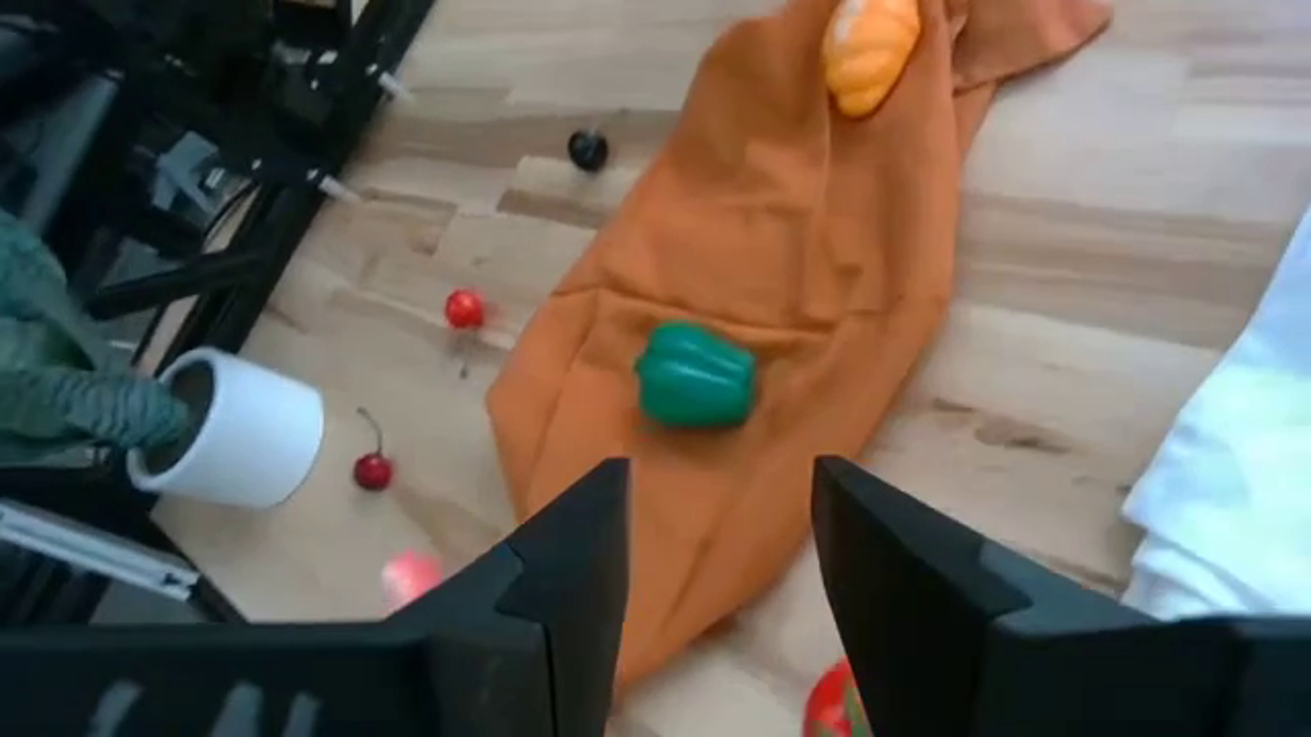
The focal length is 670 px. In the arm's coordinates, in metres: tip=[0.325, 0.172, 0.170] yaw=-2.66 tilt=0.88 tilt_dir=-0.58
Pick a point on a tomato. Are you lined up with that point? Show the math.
Tomato: pixel (840, 695)
Where the gripper would land if it went straight down: (935, 571)
Error right in the image ≈ -0.026 m
Error up in the image ≈ -0.041 m
Image right, in the arm's axes = (cos(yaw), sin(yaw)) = (cos(-2.66), sin(-2.66)) = (-0.886, -0.463)
Image up, in the arm's axes = (-sin(yaw), cos(yaw)) = (0.463, -0.886)
Move = error right × image right + error up × image up = -0.026 × (-0.886, -0.463) + (-0.041) × (0.463, -0.886) = (0.004, 0.048) m
Target = tip + move = (0.325, 0.172) + (0.004, 0.048) = (0.329, 0.220) m
Length of the move = √(0.004² + 0.048²) = 0.048 m
Lined up (within 0.02 m)? 0.048 ≥ 0.02, so no
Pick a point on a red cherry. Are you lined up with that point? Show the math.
Red cherry: pixel (466, 316)
Where the gripper would land if it went straight down: (935, 571)
Error right in the image ≈ -0.251 m
Error up in the image ≈ 0.161 m
Image right, in the arm's axes = (cos(yaw), sin(yaw)) = (cos(-2.66), sin(-2.66)) = (-0.886, -0.463)
Image up, in the arm's axes = (-sin(yaw), cos(yaw)) = (0.463, -0.886)
Move = error right × image right + error up × image up = -0.251 × (-0.886, -0.463) + 0.161 × (0.463, -0.886) = (0.297, -0.026) m
Target = tip + move = (0.325, 0.172) + (0.297, -0.026) = (0.622, 0.146) m
Length of the move = √(0.297² + (-0.026)²) = 0.298 m
Lined up (within 0.02 m)? 0.298 ≥ 0.02, so no
